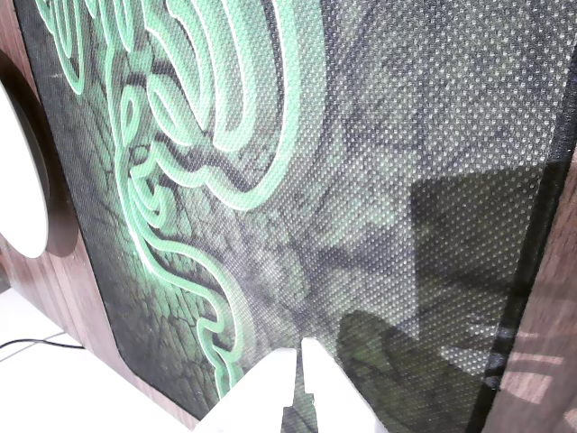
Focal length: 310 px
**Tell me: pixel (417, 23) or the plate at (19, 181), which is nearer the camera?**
Pixel (417, 23)

